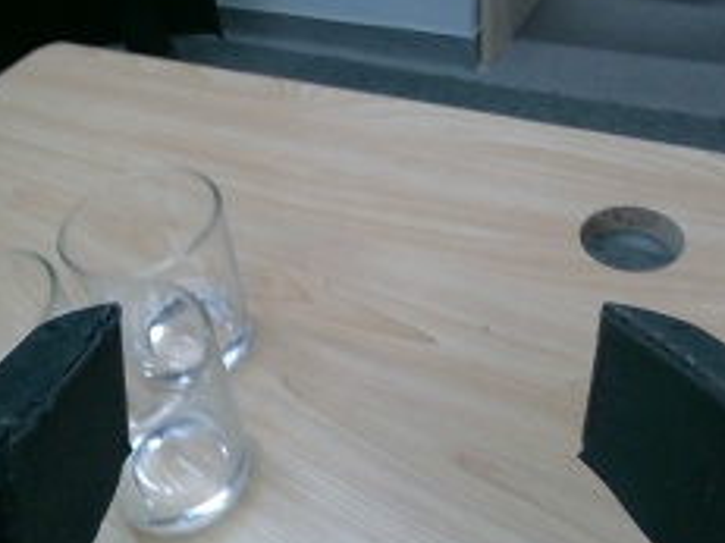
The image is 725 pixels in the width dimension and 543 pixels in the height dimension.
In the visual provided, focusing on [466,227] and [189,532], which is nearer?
[189,532]

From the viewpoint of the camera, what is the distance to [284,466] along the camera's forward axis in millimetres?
291

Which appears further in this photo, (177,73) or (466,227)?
(177,73)

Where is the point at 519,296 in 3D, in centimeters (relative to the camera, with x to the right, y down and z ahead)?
(7.7, 1.3, 34.5)

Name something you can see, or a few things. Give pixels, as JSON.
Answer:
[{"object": "glasses", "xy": [161, 315]}]

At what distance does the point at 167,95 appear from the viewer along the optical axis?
0.530m

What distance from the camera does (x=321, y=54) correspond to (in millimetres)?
1743

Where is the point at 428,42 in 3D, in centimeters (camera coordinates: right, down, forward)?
(14.8, -52.9, 161.9)

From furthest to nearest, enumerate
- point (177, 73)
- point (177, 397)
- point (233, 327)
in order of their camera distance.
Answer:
point (177, 73), point (233, 327), point (177, 397)

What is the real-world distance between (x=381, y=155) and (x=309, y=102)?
0.091 meters

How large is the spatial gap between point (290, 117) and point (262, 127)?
0.070 feet

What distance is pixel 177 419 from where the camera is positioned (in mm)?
257

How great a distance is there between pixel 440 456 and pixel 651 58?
148.6 cm

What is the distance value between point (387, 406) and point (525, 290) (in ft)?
0.313

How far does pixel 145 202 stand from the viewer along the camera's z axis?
315mm

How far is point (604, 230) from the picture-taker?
1.224 ft

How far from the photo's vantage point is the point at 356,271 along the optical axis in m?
0.371

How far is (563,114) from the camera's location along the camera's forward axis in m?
1.439
